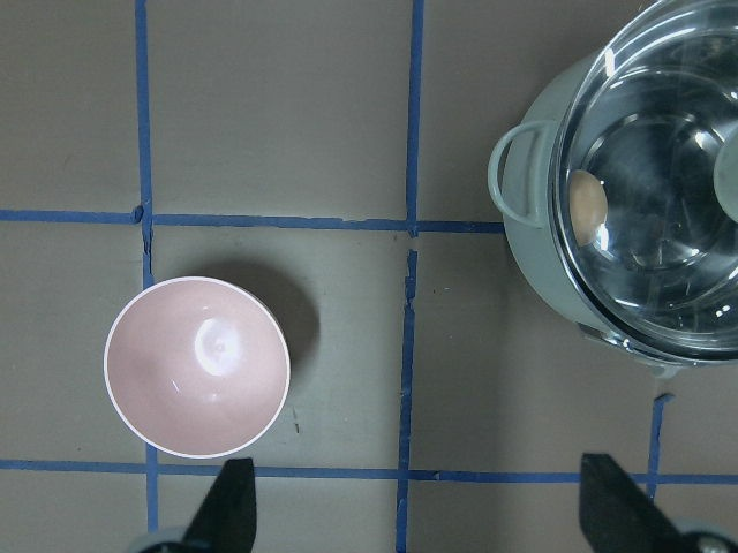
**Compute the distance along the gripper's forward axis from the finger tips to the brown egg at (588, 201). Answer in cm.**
25.5

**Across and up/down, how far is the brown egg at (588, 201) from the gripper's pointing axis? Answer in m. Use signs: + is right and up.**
(0.149, 0.088)

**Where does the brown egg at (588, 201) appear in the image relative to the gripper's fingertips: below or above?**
above

